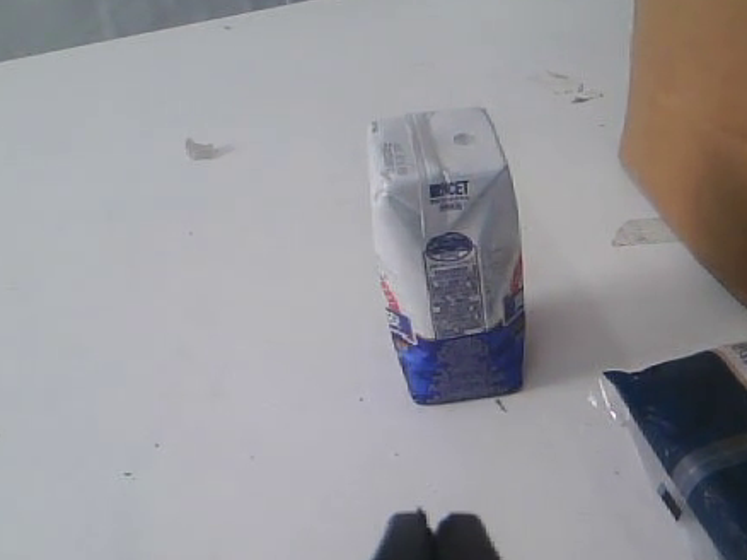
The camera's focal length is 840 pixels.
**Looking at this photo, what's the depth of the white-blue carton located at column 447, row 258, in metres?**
The camera is 0.282 m from the white-blue carton located at column 447, row 258.

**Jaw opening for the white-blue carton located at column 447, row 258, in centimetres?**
About 5.0 cm, judging by the image.

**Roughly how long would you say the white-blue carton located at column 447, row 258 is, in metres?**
0.108 m or so.

